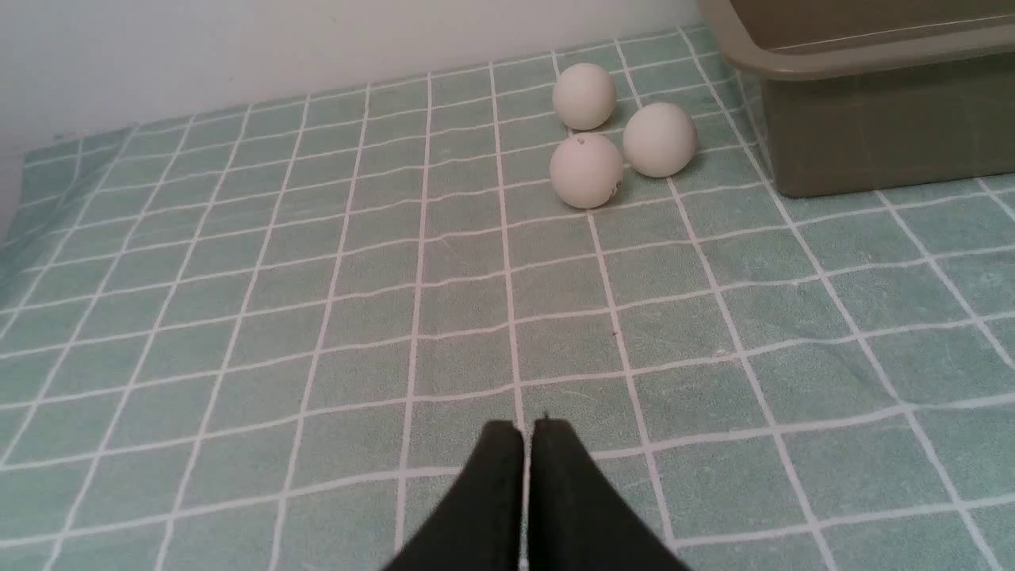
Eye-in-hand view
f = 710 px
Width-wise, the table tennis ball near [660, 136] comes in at 1.5 inches.
